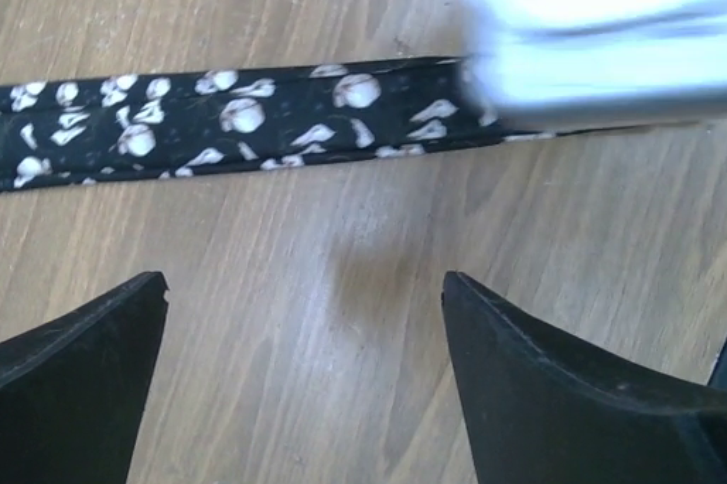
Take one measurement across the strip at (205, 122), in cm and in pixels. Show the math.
True span ≈ 5.0 cm
Edges: (201, 73), (211, 173)
Apparent span = √((211 - 201)² + (173 - 73)²) = 100 px
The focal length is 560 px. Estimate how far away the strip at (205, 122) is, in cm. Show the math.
Depth = focal length × true span / apparent span = 560 × 5.0 / 100 = 28.0 cm
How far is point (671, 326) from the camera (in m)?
0.22
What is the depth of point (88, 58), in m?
0.29
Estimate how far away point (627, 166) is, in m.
0.23
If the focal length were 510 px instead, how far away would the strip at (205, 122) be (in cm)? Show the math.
Depth = focal length × true span / apparent span = 510 × 5.0 / 100 = 25.5 cm
